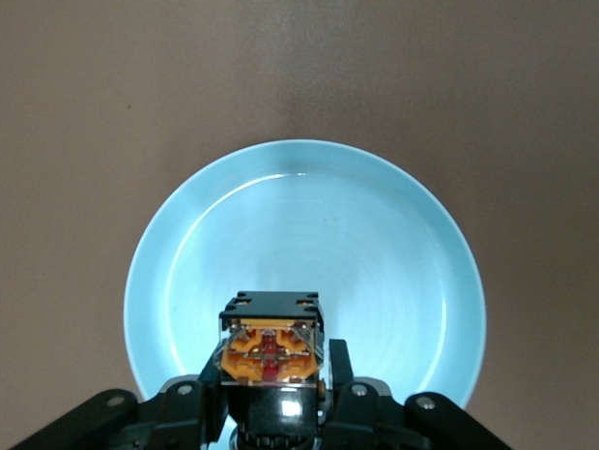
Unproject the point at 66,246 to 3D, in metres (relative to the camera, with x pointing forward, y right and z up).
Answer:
(0.221, -0.137, -0.013)

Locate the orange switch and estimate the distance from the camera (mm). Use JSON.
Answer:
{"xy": [271, 348], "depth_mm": 120}

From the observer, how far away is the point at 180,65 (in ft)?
0.697

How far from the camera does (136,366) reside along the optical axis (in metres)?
0.199

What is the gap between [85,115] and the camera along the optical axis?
0.714 ft

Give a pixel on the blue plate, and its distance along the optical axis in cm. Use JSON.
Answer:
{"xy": [312, 226], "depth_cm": 20.3}

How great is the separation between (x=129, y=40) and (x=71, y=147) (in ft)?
0.231

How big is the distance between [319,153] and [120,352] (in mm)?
163

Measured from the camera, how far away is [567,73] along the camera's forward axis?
19.6cm

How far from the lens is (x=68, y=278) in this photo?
22.1 cm

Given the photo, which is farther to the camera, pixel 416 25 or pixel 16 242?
pixel 16 242

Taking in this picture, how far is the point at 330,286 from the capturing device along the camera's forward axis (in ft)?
0.670

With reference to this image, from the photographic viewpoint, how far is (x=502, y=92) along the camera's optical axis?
0.199 m

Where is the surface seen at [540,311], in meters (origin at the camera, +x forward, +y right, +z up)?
(0.200, 0.132, -0.047)

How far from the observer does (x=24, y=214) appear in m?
0.222

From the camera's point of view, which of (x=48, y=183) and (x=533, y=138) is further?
(x=48, y=183)

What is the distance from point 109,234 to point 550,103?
25.5 centimetres

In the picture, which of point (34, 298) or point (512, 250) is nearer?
point (512, 250)

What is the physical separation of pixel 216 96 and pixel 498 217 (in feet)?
0.554
